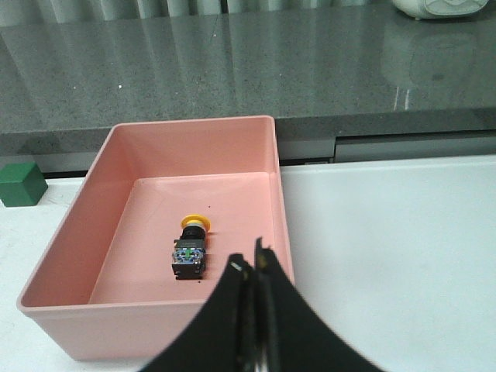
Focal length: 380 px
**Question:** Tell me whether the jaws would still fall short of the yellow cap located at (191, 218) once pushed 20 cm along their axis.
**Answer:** Yes.

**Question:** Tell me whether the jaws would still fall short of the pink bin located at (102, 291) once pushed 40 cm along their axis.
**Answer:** No.

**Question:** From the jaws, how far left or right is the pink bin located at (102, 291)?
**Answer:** 172 mm left.

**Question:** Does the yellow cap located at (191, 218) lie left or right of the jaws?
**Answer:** Left.

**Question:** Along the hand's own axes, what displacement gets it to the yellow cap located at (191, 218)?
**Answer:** 75 mm left, 152 mm down, 342 mm forward.

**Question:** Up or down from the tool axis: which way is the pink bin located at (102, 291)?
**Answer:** Down.

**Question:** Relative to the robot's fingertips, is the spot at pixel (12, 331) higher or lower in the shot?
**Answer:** Lower.

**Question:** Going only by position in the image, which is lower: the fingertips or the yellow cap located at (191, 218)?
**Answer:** The fingertips.

